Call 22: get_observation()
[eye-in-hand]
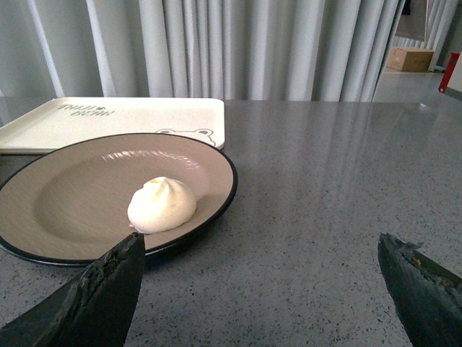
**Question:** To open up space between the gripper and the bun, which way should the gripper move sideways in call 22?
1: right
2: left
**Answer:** 1

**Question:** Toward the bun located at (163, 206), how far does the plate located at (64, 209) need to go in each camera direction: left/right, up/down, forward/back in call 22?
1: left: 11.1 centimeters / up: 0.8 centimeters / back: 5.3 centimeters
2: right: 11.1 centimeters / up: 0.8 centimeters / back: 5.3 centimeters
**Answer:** 2

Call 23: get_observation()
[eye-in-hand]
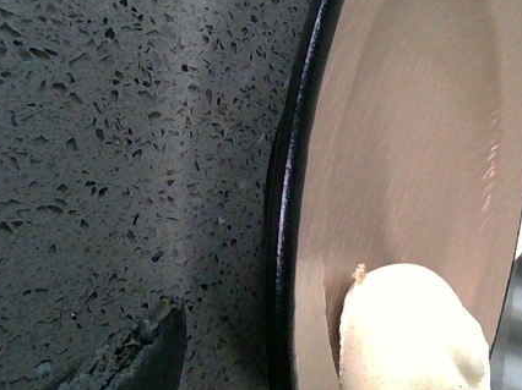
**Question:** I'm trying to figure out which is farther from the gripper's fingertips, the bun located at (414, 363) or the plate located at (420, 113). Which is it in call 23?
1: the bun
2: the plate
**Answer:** 2

